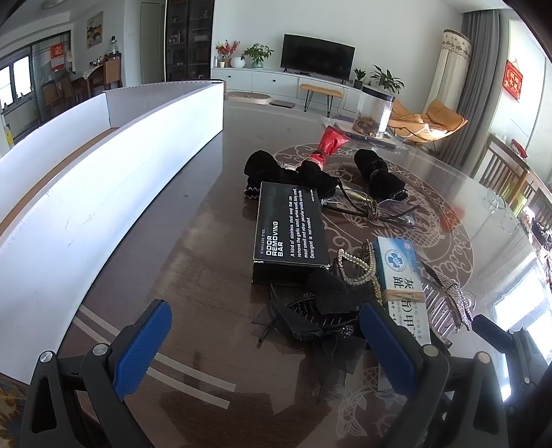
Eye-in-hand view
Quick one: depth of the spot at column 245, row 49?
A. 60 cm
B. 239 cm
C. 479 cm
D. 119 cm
B

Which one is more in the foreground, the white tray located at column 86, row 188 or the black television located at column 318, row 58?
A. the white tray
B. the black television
A

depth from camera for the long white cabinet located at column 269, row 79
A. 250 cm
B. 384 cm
A

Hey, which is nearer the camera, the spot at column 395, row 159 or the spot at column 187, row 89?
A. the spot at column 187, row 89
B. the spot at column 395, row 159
A

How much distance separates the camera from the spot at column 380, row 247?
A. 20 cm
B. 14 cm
A

